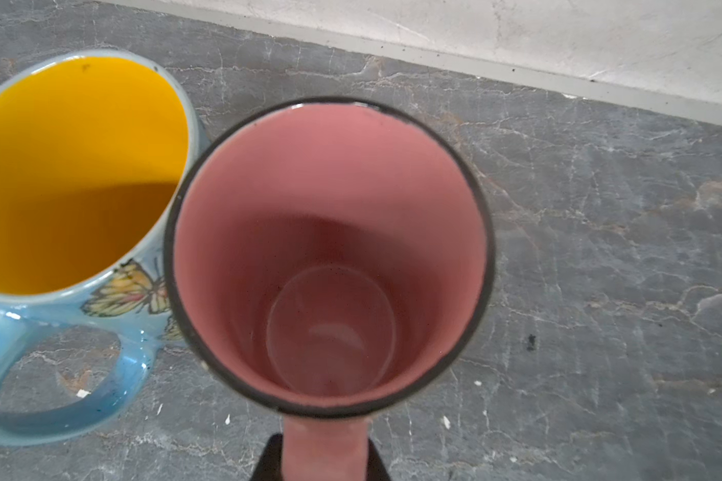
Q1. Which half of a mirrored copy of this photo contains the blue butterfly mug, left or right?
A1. right

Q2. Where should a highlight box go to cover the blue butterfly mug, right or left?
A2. left

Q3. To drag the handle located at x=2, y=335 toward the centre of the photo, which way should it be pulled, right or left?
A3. right

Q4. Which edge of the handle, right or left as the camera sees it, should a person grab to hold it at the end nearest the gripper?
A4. right

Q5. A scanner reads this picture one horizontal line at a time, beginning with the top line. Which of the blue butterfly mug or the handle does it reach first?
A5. the blue butterfly mug

